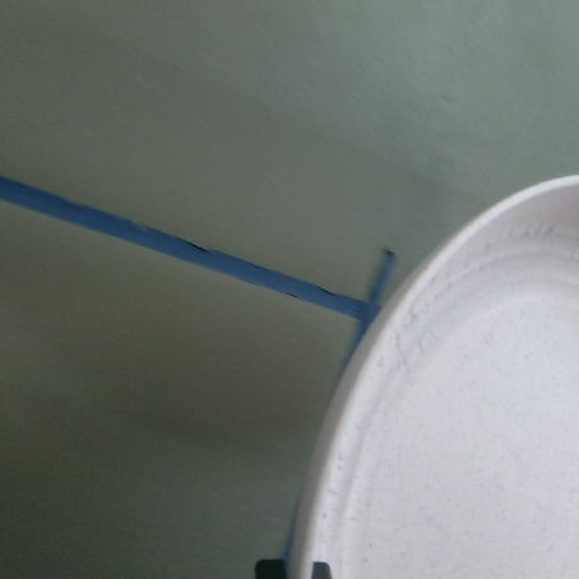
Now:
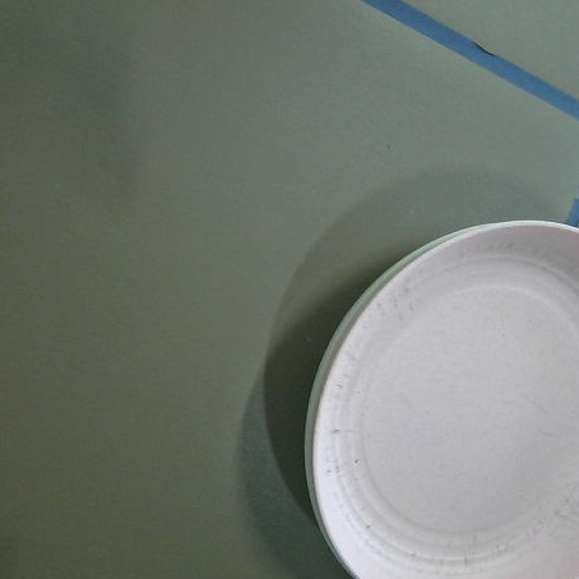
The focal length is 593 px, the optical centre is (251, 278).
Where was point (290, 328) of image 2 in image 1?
out of view
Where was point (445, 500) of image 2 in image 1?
out of view
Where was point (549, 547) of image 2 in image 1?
out of view
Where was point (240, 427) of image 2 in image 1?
out of view
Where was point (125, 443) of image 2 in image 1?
out of view
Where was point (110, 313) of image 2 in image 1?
out of view
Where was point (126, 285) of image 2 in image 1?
out of view
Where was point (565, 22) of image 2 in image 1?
out of view
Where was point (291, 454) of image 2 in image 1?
out of view
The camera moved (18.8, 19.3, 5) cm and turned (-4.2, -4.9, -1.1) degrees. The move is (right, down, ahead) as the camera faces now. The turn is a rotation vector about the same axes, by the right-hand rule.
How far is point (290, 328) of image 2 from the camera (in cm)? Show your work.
Match in image 1: out of view, so can't triangulate
Depth by eye ≈ 31.8 cm
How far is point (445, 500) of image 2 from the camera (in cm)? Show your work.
Match in image 1: out of view, so can't triangulate
Depth by eye ≈ 34.8 cm
